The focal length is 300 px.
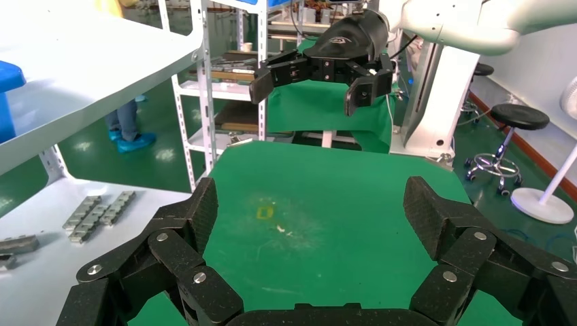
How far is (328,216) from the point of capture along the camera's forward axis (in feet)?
1.934

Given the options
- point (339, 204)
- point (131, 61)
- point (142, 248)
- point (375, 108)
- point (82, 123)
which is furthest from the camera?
point (375, 108)

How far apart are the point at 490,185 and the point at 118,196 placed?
2407 millimetres

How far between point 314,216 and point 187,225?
1.593ft

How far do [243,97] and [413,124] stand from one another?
111.5 cm

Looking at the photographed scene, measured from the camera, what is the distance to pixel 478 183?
2196mm

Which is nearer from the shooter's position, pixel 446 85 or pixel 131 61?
pixel 131 61

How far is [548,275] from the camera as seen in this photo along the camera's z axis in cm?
8.8

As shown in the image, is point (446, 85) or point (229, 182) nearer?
point (229, 182)

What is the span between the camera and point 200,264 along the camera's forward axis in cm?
9.4

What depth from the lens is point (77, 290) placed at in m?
0.083

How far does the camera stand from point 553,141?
7.516 feet

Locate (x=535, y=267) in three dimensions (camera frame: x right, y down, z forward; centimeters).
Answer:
(7.6, 3.1, 9.1)

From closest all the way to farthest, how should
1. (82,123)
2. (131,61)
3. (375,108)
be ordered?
1. (82,123)
2. (131,61)
3. (375,108)

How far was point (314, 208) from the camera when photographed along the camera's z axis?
61.0 centimetres

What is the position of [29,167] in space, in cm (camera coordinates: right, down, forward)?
(-181.5, 0.5, 205.0)

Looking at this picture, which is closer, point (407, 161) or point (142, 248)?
point (142, 248)

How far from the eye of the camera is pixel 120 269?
3.69 inches

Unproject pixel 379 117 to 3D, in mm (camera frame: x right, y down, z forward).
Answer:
(410, -226, 1347)

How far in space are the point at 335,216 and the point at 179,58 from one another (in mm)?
399

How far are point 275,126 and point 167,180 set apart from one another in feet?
3.321

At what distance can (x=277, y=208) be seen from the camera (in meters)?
0.603

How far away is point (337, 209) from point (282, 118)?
33.33 inches
